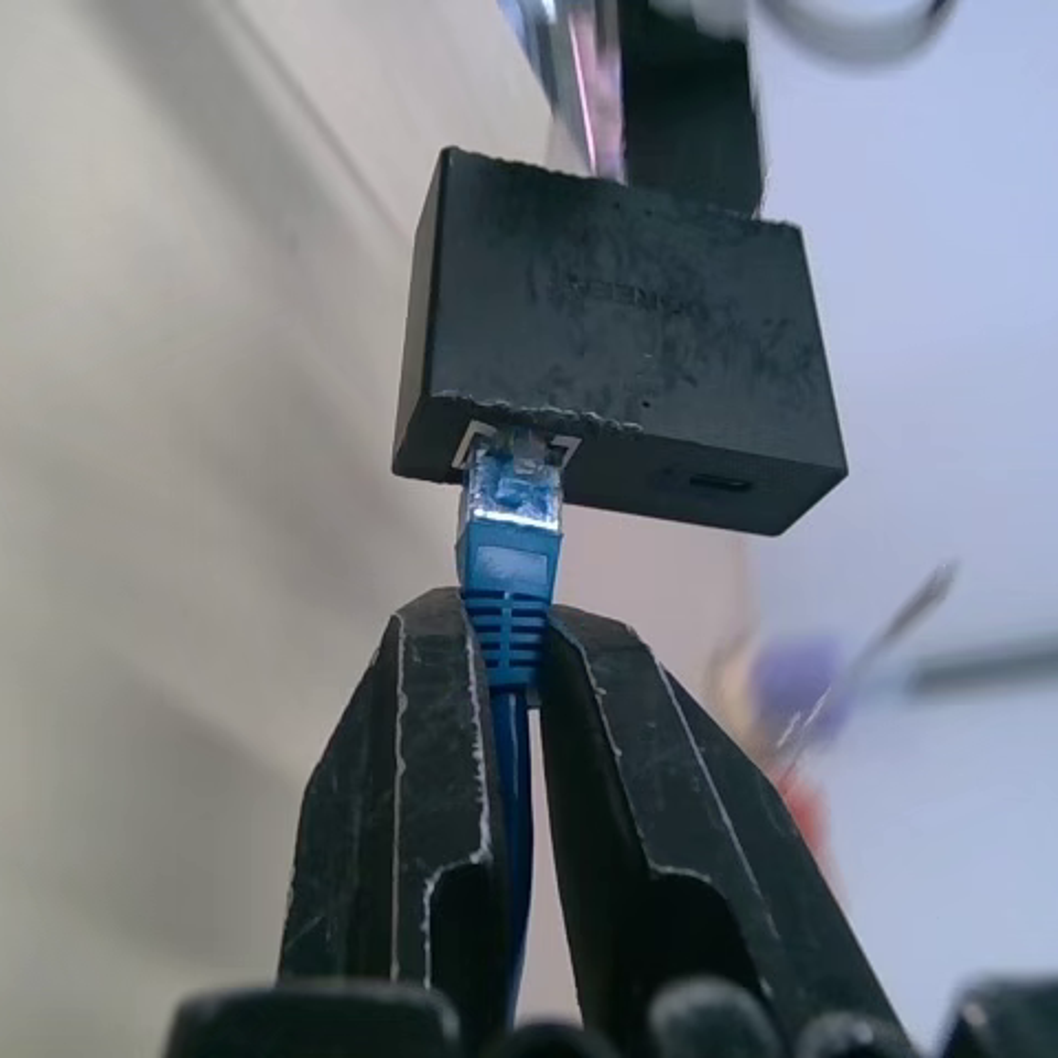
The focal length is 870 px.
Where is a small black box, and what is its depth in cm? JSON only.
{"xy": [642, 325], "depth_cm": 11.3}
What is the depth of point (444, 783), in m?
0.064
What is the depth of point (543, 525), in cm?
10.7
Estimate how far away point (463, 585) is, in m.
0.103
